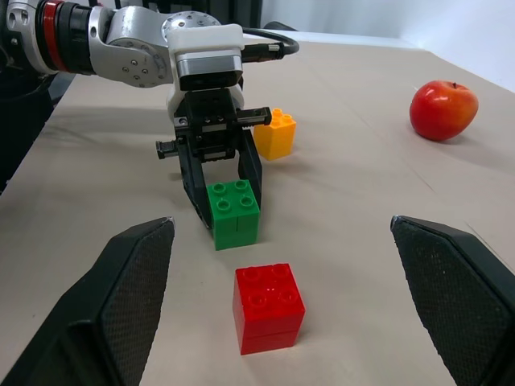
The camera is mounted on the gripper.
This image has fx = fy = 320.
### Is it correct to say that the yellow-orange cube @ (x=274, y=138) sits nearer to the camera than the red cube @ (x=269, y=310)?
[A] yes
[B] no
[B] no

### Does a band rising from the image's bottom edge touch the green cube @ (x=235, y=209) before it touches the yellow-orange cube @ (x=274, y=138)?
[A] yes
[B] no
[A] yes

